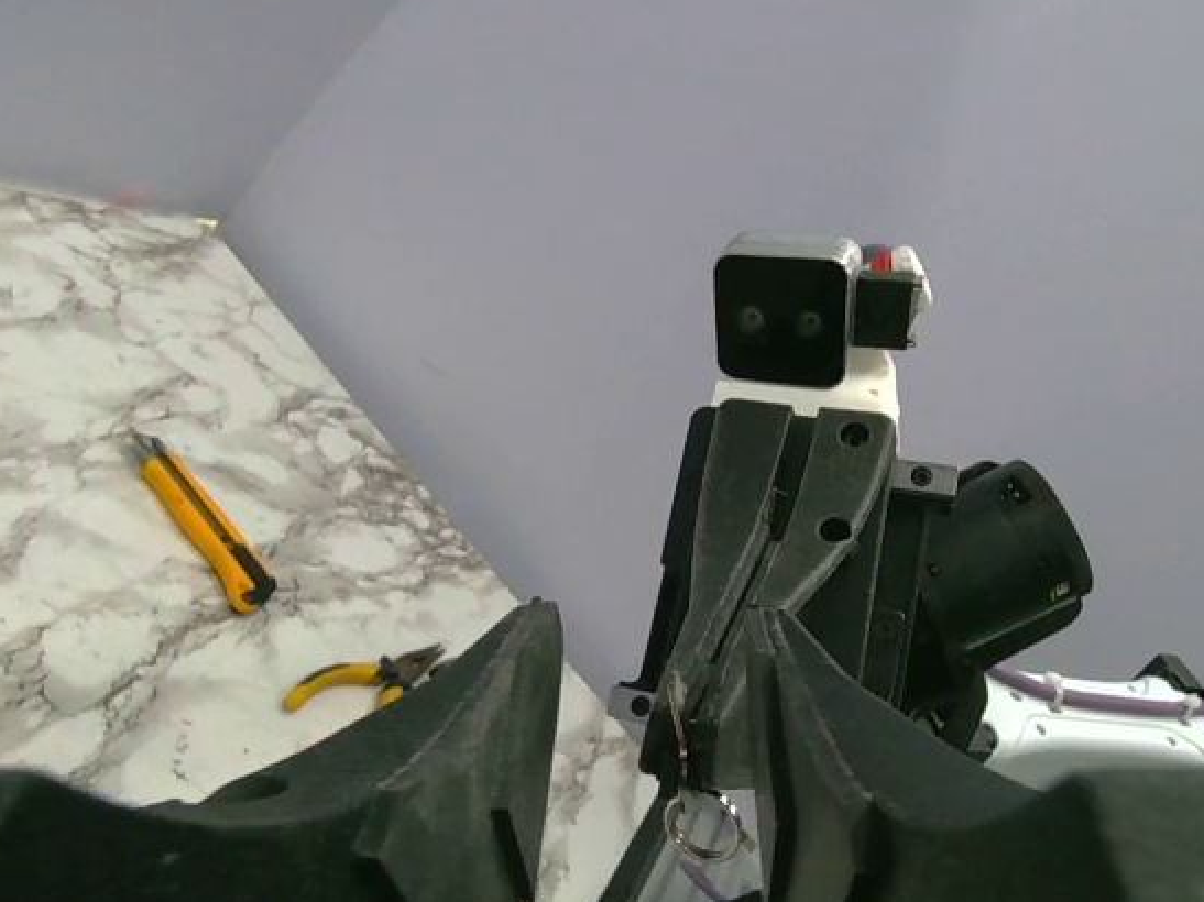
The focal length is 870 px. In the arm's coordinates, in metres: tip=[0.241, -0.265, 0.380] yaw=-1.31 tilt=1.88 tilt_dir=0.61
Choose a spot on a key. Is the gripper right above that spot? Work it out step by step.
Key: pixel (681, 731)
Where the gripper would land: below the picture
Offset right in the picture ≈ 0.019 m
Offset up in the picture ≈ 0.000 m
Picture right, in the arm's axes = (cos(yaw), sin(yaw)) = (cos(-1.31), sin(-1.31)) = (0.258, -0.966)
Picture up, in the arm's axes = (-sin(yaw), cos(yaw)) = (0.966, 0.258)
Move = offset right × picture right + offset up × picture up = 0.019 × (0.258, -0.966) + 0.000 × (0.966, 0.258) = (0.005, -0.018) m
Target = tip + move = (0.241, -0.265) + (0.005, -0.018) = (0.246, -0.283) m
Distance to move = √(0.005² + (-0.018)²) = 0.019 m
Lined up (within 0.02 m)? 0.019 < 0.02, so yes
